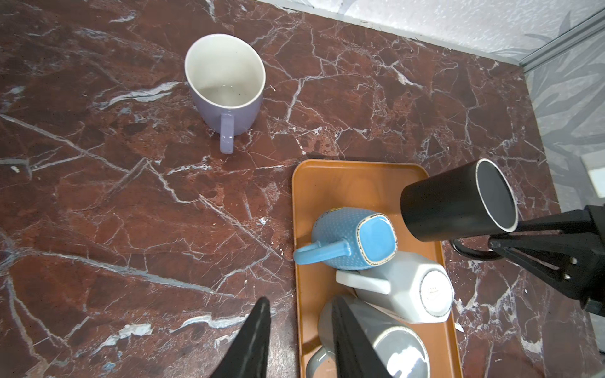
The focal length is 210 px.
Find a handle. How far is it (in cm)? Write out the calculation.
Pixel: (370, 284)
Edge pixels: (336, 275), (391, 288)
Size in the image = √((391 − 336)² + (288 − 275)²) = 57 px
Actual size ≈ 7.0 cm
Distance from the camera = focal length × actual size / size in the image = 210 × 7.0 / 57 = 25.8 cm
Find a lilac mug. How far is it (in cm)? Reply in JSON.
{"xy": [225, 75], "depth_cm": 29.6}
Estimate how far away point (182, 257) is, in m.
0.270
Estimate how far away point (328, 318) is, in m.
0.281
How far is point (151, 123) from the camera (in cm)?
28.7
